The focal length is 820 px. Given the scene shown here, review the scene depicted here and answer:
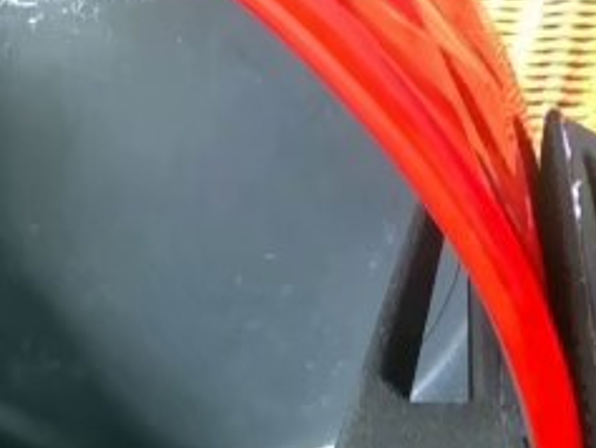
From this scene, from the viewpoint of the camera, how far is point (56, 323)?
0.165 meters

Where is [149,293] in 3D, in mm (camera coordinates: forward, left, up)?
(157, 26, -12)

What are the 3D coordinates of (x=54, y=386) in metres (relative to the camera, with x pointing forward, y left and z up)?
(0.168, 0.045, -0.031)

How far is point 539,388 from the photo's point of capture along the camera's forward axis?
7.7 cm

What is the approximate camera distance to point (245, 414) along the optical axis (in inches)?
6.24

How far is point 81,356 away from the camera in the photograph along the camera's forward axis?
0.543ft

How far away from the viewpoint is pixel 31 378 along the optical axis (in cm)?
16.9

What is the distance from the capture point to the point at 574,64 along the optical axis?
0.867 ft

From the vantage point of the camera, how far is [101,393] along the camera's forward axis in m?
0.166

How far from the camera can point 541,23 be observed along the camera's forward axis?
27.8 centimetres

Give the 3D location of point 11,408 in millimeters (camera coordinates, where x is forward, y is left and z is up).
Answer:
(171, 53, -35)

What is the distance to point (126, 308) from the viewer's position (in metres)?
0.160
